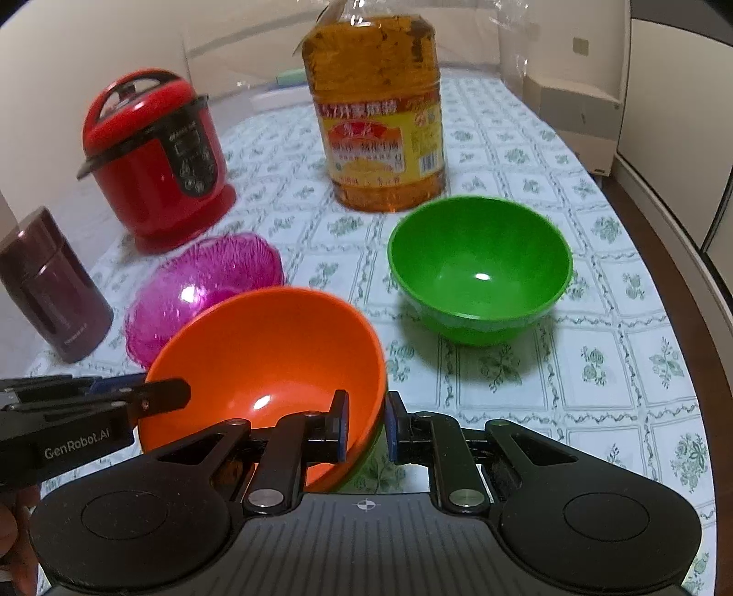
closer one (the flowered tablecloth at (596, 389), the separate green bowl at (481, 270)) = The flowered tablecloth
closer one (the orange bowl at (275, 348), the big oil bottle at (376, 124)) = The orange bowl
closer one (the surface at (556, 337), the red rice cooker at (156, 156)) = The surface at (556, 337)
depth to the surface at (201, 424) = 18.2 centimetres
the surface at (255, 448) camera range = 8.4 centimetres
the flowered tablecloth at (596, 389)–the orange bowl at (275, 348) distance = 25.3 centimetres
